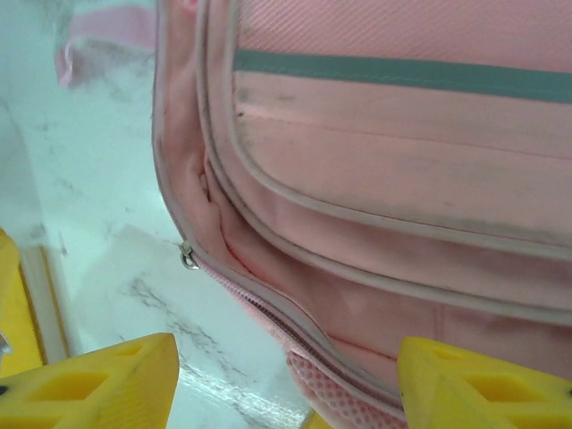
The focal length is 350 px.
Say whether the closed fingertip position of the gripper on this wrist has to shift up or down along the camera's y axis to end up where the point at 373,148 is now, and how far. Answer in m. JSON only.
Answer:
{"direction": "up", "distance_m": 0.061}

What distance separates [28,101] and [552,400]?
0.311 metres

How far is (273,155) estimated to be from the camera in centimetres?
13.8

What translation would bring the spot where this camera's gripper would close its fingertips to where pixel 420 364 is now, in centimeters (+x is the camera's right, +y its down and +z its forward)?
(3.0, -0.3, -1.4)

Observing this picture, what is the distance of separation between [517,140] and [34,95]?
0.287 metres

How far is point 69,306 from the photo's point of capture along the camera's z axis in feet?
0.764

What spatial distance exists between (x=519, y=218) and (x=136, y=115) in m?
0.214

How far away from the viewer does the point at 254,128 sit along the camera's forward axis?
141 mm

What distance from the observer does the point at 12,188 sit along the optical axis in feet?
0.804

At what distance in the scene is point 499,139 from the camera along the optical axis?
114mm

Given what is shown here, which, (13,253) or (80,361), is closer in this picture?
(80,361)

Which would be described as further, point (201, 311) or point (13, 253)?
point (201, 311)

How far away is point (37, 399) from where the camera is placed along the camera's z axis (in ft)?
0.205

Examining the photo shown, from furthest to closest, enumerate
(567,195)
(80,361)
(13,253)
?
1. (13,253)
2. (567,195)
3. (80,361)

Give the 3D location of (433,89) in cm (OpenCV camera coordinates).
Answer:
(5.0, -4.3, 11.9)

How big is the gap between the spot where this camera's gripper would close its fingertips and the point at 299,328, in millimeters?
33

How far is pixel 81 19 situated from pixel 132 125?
0.277ft

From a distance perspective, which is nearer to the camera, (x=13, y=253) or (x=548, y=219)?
(x=548, y=219)

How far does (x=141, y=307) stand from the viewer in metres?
0.221

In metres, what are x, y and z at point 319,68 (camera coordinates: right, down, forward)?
(0.012, -0.055, 0.130)

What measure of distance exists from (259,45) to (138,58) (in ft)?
0.412

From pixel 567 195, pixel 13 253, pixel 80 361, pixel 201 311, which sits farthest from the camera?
pixel 201 311

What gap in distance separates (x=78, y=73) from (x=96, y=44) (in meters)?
0.023

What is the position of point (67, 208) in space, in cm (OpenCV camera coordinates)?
(-14.7, -0.6, 23.4)

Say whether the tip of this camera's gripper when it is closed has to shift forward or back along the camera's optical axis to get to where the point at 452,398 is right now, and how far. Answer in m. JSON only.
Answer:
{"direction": "back", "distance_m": 0.029}

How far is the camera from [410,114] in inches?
4.78

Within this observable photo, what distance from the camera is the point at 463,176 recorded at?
117 mm
